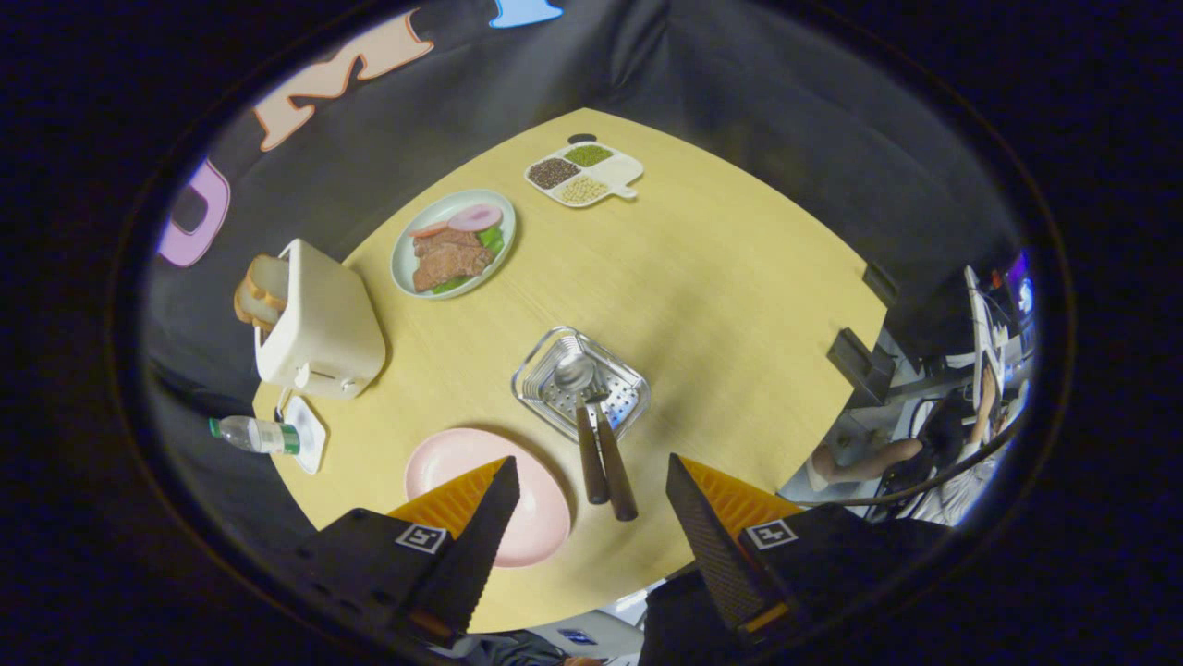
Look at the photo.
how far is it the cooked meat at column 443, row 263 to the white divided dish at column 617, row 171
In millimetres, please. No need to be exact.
306 mm.
